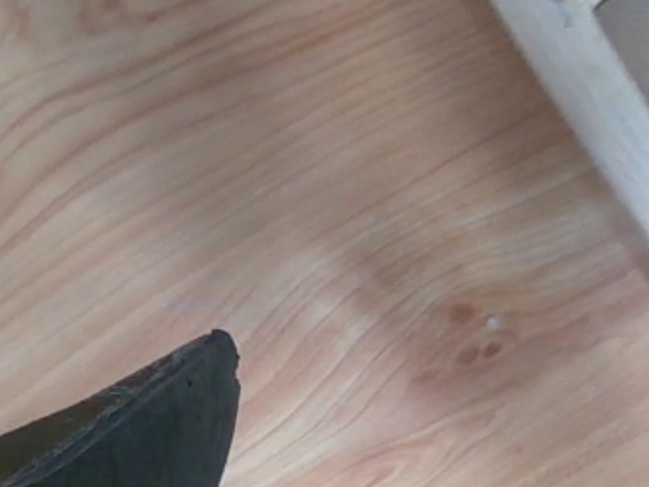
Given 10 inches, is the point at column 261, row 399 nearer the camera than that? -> yes
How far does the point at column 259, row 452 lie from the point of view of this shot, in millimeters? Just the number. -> 208
